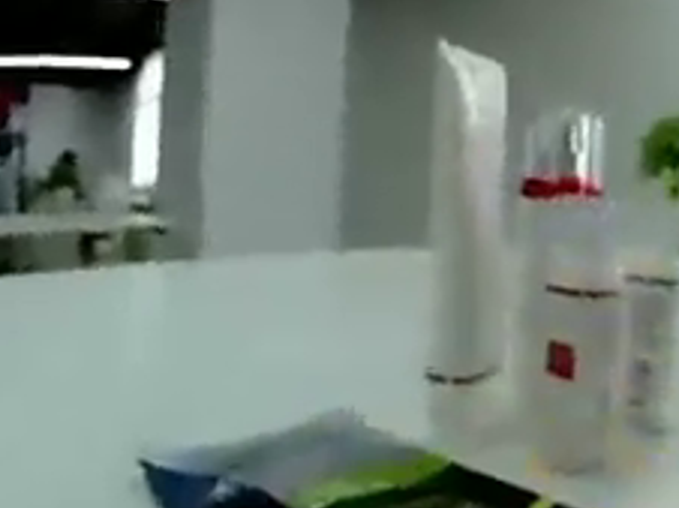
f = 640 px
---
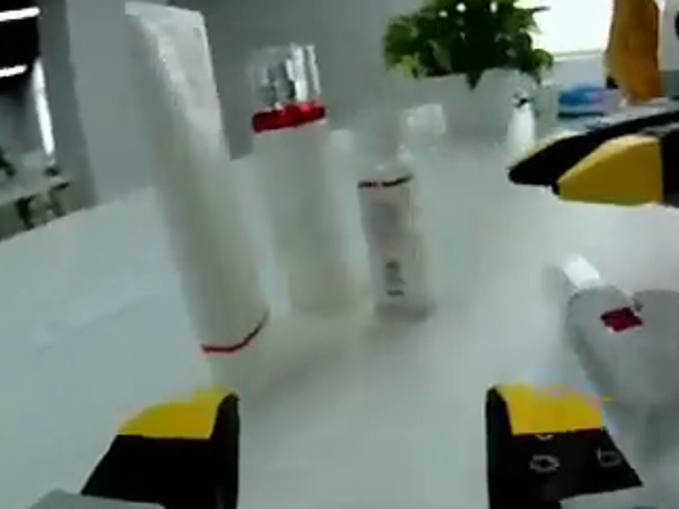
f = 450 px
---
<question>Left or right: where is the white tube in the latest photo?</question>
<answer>left</answer>
